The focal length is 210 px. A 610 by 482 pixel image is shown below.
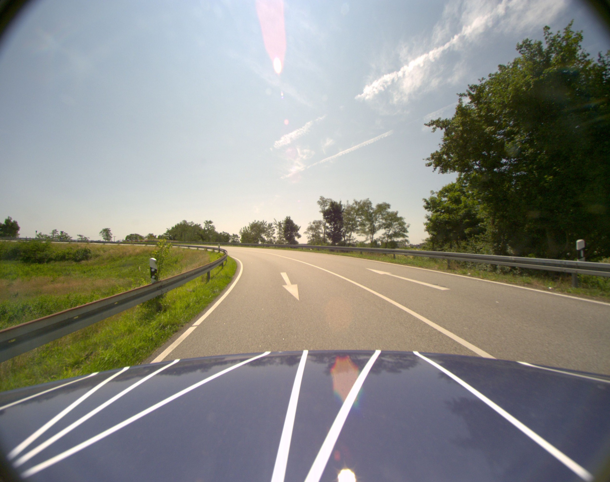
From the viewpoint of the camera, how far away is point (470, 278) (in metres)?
7.92

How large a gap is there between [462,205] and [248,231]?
148 feet

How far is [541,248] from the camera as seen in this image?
9.42m

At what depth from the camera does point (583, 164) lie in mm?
8433

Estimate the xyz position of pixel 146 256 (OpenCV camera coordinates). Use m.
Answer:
(-27.43, 2.27, 36.90)

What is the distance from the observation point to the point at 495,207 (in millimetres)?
10259

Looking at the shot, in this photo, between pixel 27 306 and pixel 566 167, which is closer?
pixel 566 167

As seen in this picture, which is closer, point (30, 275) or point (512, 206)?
point (512, 206)

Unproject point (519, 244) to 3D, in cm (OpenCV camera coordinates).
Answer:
(1091, 6, 1095)

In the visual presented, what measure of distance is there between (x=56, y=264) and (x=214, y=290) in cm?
5383

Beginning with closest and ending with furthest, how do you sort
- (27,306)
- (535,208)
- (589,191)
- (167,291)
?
(167,291) < (589,191) < (535,208) < (27,306)

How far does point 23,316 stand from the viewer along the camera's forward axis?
35.3ft

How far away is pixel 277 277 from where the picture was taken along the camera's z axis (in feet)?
32.1

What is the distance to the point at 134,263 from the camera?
111 ft

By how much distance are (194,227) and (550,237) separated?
68.7m

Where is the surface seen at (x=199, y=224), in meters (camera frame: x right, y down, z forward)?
(-31.24, -5.47, 62.52)

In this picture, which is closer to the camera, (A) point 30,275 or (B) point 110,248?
(A) point 30,275

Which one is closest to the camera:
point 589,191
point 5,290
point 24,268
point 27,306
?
point 589,191

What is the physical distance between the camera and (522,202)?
29.9ft

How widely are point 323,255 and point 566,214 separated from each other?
1558cm

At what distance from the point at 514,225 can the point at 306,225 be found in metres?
30.4

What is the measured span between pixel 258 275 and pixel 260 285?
2.40 meters

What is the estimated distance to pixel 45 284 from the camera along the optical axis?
22.6 m
